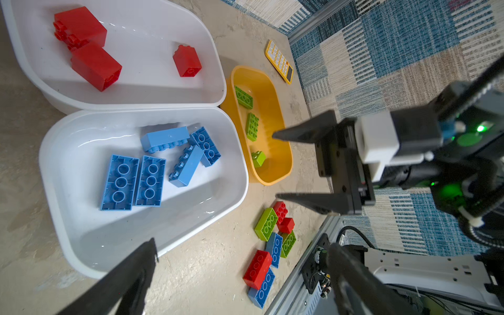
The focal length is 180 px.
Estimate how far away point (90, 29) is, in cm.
22.0
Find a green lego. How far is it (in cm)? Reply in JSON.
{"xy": [268, 220], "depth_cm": 41.4}
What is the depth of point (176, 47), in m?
0.34
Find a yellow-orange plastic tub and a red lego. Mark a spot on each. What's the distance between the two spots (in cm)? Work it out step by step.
Yellow-orange plastic tub: at (247, 78), depth ≈ 42.5 cm
Red lego: at (186, 59), depth ≈ 31.3 cm
Difference across the image ≈ 11.3 cm
Depth difference = 42.5 − 31.3 = 11.2 cm
Straight-line distance = √(difference across the image² + depth difference²) = √(11.3² + 11.2²) = 15.9 cm
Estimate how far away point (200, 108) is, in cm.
27.5
